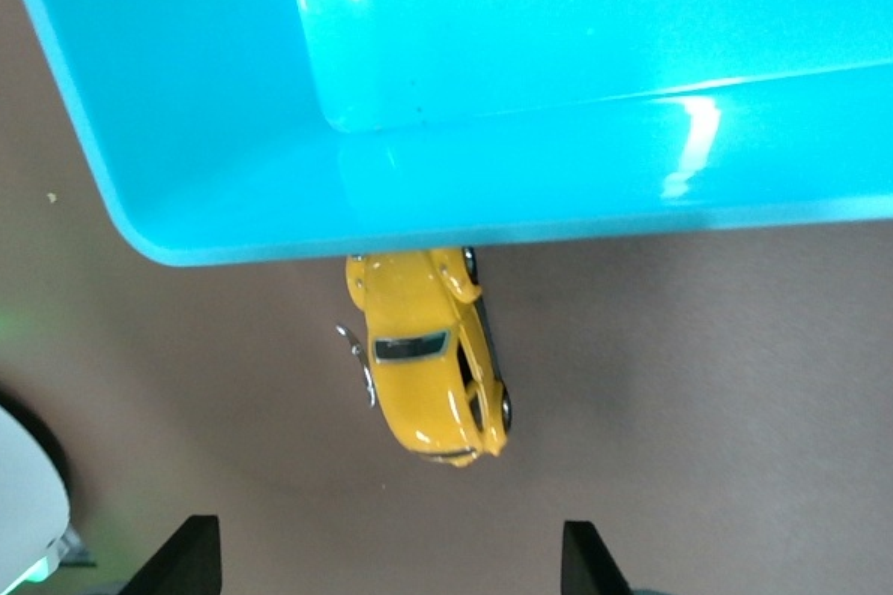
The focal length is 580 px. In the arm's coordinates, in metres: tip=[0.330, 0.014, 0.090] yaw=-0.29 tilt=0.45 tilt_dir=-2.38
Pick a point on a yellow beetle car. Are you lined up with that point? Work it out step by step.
Yellow beetle car: at (432, 375)
Spot straight below the gripper: (439, 421)
Error right in the image ≈ -0.003 m
Error up in the image ≈ 0.019 m
Image right, in the arm's axes = (cos(yaw), sin(yaw)) = (cos(-0.29), sin(-0.29)) = (0.958, -0.286)
Image up, in the arm's axes = (-sin(yaw), cos(yaw)) = (0.286, 0.958)
Move = error right * image right + error up * image up = -0.003 * (0.958, -0.286) + 0.019 * (0.286, 0.958) = (0.003, 0.019) m
Target = tip + move = (0.330, 0.014) + (0.003, 0.019) = (0.333, 0.033) m
Distance to move = sqrt(0.003^2 + 0.019^2) = 0.019 m
Lined up (within 0.02 m)? 0.019 < 0.02, so yes
